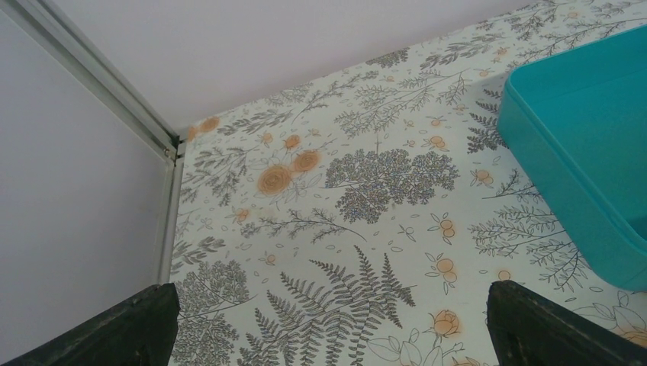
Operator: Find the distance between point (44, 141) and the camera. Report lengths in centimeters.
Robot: 31.0
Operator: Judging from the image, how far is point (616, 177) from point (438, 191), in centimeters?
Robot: 13.8
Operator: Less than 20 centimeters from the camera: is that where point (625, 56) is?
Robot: nope
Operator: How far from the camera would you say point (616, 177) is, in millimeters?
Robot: 265
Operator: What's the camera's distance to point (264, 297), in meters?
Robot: 0.293
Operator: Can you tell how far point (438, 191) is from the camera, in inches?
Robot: 12.0
